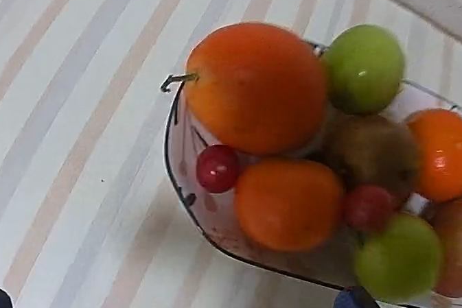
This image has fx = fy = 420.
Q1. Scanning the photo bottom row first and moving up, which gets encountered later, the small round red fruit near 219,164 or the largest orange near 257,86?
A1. the largest orange

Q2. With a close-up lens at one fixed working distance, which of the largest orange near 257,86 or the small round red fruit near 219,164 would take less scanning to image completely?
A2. the small round red fruit

